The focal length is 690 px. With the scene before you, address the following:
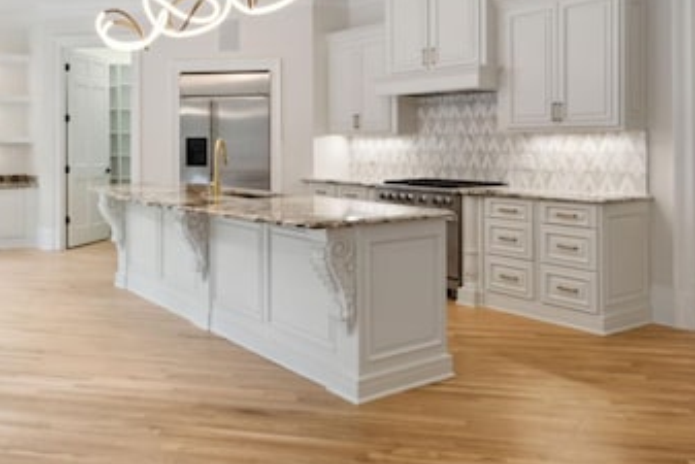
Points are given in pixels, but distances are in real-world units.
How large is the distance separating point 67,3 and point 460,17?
4.44 metres

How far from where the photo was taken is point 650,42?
16.3ft

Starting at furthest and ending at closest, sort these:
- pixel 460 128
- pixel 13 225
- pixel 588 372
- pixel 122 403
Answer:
pixel 13 225, pixel 460 128, pixel 588 372, pixel 122 403

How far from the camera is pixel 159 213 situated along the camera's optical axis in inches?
202

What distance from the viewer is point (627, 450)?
309cm

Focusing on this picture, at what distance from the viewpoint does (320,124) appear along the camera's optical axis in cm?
718

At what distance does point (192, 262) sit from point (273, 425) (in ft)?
6.11

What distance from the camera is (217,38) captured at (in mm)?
7197

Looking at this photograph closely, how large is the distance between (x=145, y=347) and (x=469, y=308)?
8.05 feet

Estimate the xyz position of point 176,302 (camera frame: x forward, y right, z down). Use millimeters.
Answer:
(4957, -1242, 502)

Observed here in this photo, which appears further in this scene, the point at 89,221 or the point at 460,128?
the point at 89,221

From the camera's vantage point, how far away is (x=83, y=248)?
7.80m

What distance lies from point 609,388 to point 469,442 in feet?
3.62

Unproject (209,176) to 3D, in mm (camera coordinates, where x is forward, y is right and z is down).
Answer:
(7246, -1481, -593)

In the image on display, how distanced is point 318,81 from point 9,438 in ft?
16.4

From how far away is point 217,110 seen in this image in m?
7.23

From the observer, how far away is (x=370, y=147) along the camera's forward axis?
712 cm

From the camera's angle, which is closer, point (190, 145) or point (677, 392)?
point (677, 392)

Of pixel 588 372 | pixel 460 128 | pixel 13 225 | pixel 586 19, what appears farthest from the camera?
pixel 13 225

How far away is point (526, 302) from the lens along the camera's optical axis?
5214 millimetres

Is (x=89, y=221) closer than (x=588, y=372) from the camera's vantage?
No

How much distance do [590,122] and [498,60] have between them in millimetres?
893

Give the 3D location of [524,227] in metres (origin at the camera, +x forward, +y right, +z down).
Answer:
(5.17, 1.22, -0.05)
